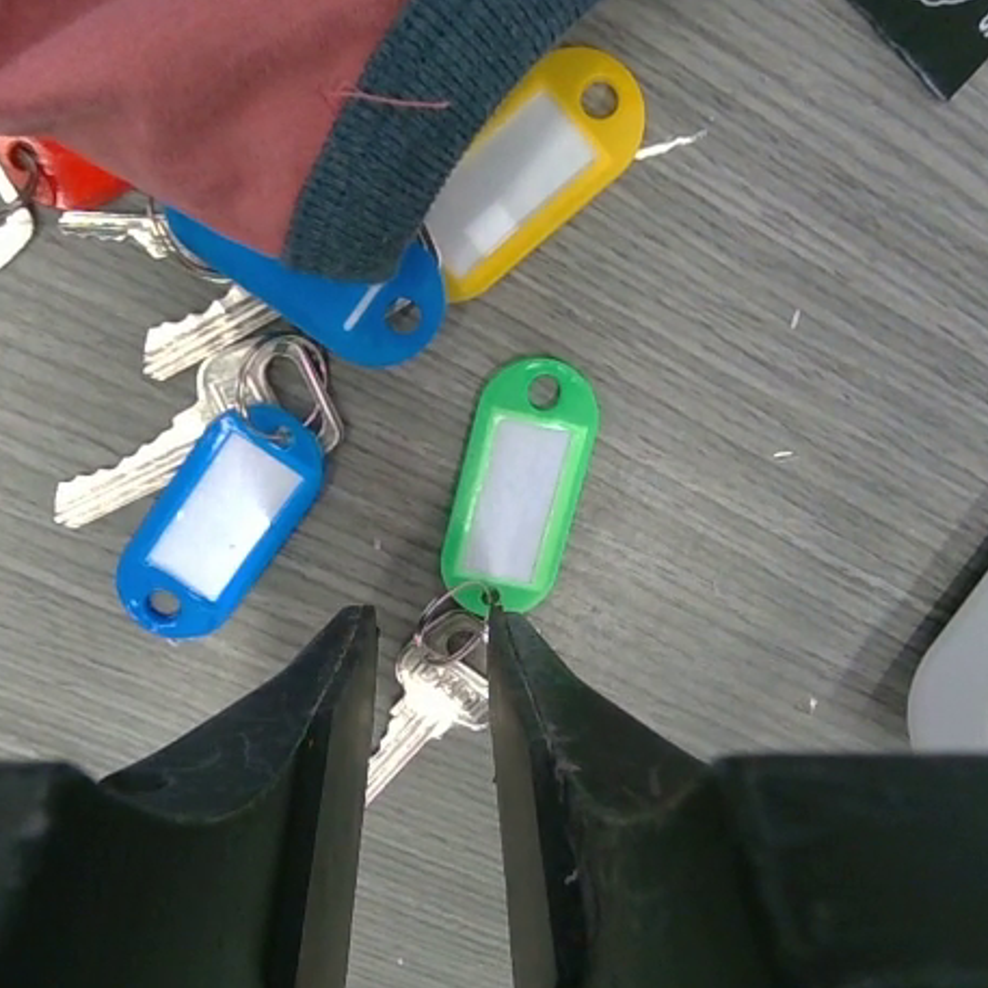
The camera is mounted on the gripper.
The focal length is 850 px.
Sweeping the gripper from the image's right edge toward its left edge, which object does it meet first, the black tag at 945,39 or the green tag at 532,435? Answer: the black tag
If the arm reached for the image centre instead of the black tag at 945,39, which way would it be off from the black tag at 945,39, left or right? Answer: left
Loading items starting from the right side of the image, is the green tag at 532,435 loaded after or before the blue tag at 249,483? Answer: before
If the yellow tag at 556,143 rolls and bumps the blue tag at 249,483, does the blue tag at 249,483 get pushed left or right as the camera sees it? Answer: left
